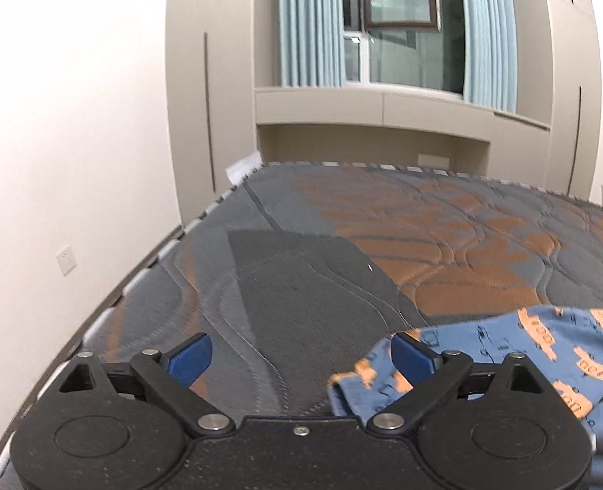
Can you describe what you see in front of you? I see a bed or mattress with a dark grey and brown patterned cover, and a blue fabric item with orange animal-like prints lying on it near my gripper. Behind it are pale built-in cabinets and a window with light blue curtains. A white wall runs along the left side.
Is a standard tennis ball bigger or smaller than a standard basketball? A standard tennis ball is much smaller than a standard basketball.
Of the two, the point at (234,442) and the point at (208,65), which is closest to the camera? The point at (234,442).
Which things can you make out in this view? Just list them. Patterned blue fabric, mattress, curtains, window, cabinets, wall outlet or switch plate
Estimate the distance that separates the point at (504,338) and the white wall at (59,149). Approx. 56.4 inches.
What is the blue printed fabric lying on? It is lying on a large quilted surface in dark grey and brown that looks like a mattress.
Looking at this photo, would you say the point at (504,338) is nearer to the camera than the white wall at (59,149)? (yes/no) Yes.
